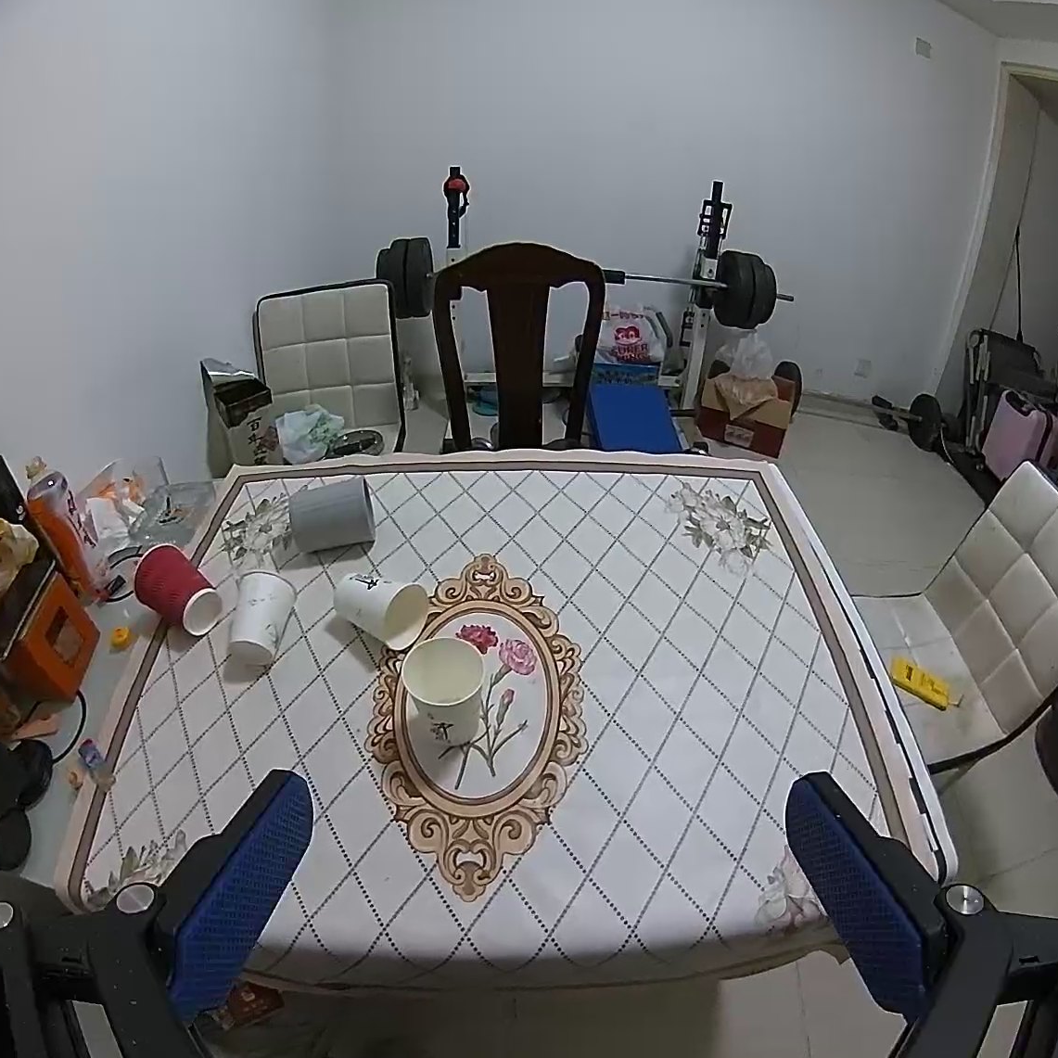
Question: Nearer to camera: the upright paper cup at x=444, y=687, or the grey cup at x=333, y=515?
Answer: It looks like the upright paper cup is nearer.

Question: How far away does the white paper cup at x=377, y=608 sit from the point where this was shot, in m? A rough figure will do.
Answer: I'd say 0.56 meters.

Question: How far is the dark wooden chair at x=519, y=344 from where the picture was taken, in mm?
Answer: 1301 millimeters, roughly.

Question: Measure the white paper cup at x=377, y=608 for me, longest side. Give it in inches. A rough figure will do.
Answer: Roughly 4 inches at its longest.

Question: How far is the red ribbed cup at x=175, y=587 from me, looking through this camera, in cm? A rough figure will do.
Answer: Close to 57 centimeters.

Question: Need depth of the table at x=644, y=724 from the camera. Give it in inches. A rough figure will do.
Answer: I'd estimate 22 inches.

